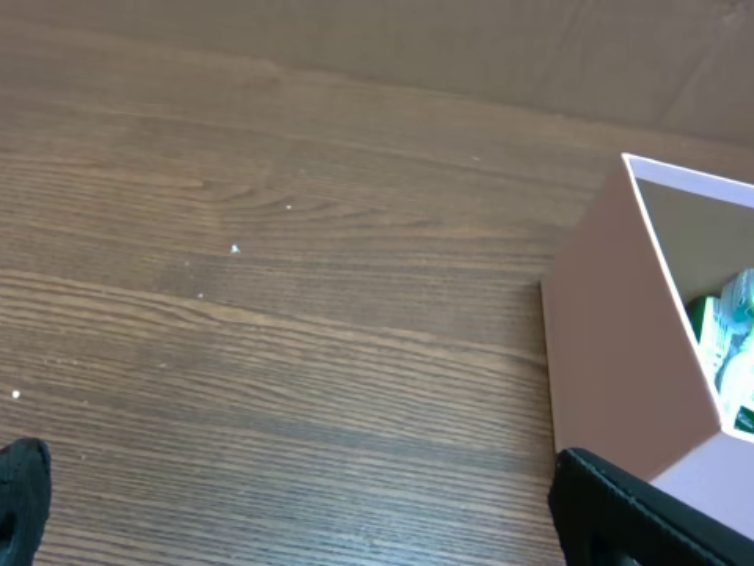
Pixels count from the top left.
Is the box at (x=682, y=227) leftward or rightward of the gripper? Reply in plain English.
Hmm, right.
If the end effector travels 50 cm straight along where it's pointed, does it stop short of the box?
no
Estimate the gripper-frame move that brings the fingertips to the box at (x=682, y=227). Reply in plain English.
Shift 22.6 cm right, 3.0 cm down and 21.7 cm forward.
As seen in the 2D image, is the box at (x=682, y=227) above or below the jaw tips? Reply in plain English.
The box at (x=682, y=227) appears above the jaw tips in the 2D image.
